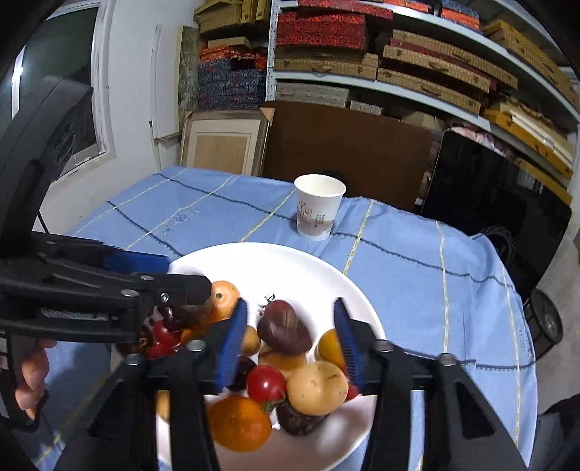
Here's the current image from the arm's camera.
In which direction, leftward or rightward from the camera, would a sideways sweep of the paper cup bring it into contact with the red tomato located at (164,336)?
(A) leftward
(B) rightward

A

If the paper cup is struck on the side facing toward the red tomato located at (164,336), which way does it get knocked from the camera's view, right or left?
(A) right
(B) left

A

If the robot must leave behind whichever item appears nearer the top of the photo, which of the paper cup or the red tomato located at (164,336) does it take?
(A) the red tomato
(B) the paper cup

A

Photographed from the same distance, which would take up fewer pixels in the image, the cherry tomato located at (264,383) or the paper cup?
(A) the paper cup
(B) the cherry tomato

B

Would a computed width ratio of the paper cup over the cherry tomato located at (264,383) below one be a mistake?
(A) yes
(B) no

A

